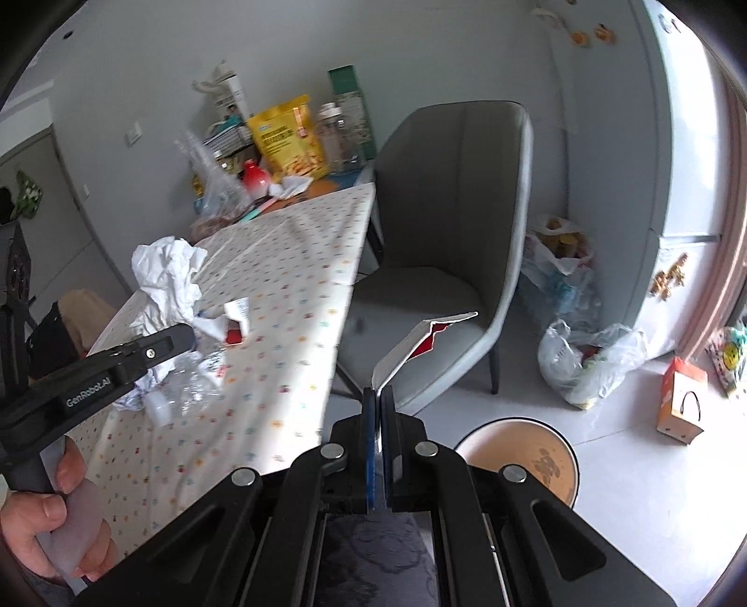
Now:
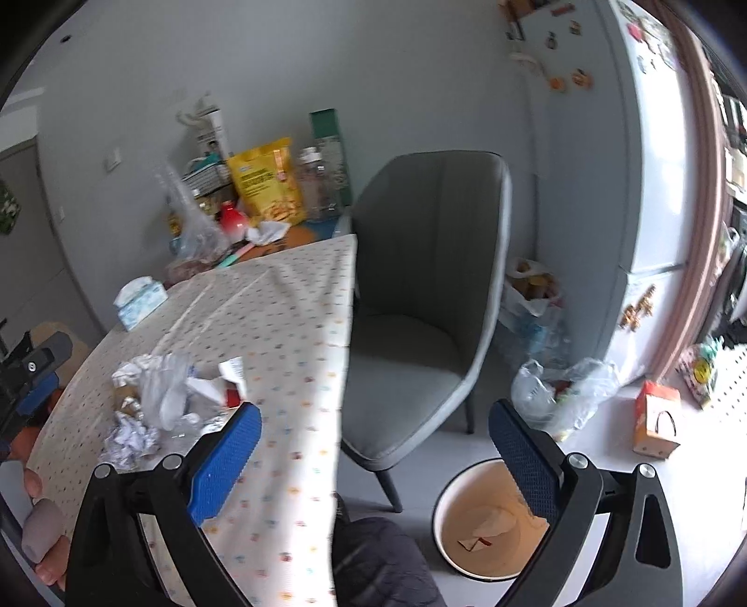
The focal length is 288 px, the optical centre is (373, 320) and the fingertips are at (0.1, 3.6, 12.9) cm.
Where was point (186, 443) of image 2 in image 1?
[185, 378]
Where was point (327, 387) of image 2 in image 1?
[325, 323]
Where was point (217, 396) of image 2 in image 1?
[219, 333]
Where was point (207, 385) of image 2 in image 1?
[211, 324]
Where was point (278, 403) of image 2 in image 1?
[276, 339]
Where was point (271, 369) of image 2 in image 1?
[275, 308]
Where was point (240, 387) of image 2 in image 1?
[243, 326]
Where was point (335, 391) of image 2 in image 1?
[334, 328]
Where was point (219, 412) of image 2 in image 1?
[218, 348]
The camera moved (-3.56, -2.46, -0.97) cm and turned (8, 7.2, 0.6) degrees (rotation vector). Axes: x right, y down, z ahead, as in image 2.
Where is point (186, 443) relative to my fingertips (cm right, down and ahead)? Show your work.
In image 1: (185, 378)
Lens distortion: large, but it has little effect on this depth
Without the rotation = (185, 378) rotated by (-8, -7.2, -0.6) degrees = (120, 432)
Disparity in x = 120 − 186 = -66 px
Pixels from centre = 120 − 373 = -253 px
Depth = (focal length × move right − pixels from centre × move ahead) / disparity = (288 × (-3.56) − (-253) × (-0.97)) / (-66) = (-1025.28 − 245.41) / (-66) = -1270.69 / (-66) = 19.3 cm
Right of the camera ≈ -16.2 cm
Down from the camera ≈ 10.6 cm
From the fingertips = (right, down, depth) − fingertips = (-16.2, 10.6, 19.3) − (0.1, 3.6, 12.9) = (-16.3, 7.0, 6.4) cm
Is that point where the fingertips would close? no
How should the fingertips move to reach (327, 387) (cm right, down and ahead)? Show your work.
In image 1: (325, 323)
Lens distortion: small
Without the rotation = (325, 323) rotated by (-8, -7.2, -0.6) degrees = (286, 365)
Disparity in x = 286 − 327 = -41 px
Pixels from centre = 286 − 373 = -87 px
Depth = (focal length × move right − pixels from centre × move ahead) / disparity = (288 × (-3.56) − (-87) × (-0.97)) / (-41) = (-1025.28 − 84.39) / (-41) = -1109.67 / (-41) = 27.1 cm
Right of the camera ≈ -4.5 cm
Down from the camera ≈ 6.5 cm
From the fingertips = (right, down, depth) − fingertips = (-4.5, 6.5, 27.1) − (0.1, 3.6, 12.9) = (-4.6, 2.9, 14.2) cm
Is that point where the fingertips would close? no
